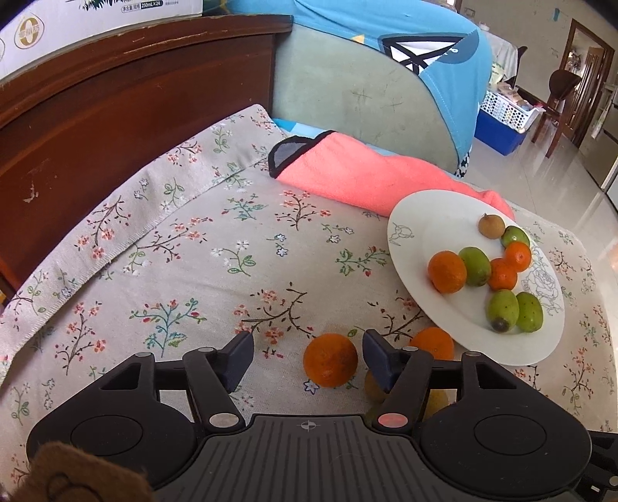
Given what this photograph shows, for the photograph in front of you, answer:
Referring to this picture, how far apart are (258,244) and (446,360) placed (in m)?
0.170

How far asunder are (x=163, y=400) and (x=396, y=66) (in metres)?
0.437

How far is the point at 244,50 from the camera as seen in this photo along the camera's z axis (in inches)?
11.35

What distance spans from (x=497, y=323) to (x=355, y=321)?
11.0 centimetres

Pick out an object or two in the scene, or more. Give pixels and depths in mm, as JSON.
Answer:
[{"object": "orange", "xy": [330, 360], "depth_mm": 143}]

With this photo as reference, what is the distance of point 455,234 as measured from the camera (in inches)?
10.26

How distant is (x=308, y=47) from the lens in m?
0.339

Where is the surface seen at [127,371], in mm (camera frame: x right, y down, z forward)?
(-63, 36, 81)

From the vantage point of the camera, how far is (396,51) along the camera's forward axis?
290 millimetres

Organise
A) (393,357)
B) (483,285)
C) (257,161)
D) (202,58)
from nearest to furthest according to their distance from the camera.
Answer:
(393,357), (483,285), (202,58), (257,161)

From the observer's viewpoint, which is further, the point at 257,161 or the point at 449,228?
the point at 257,161

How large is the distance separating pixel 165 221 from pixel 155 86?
0.137 meters

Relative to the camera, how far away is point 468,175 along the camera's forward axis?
43.09 inches

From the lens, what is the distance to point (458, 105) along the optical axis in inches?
12.01

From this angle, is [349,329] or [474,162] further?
[474,162]

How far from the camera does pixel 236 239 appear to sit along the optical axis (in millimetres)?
232

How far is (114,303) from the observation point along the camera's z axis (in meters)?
0.182

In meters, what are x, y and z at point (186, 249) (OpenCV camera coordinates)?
(-0.101, -0.014, 0.221)
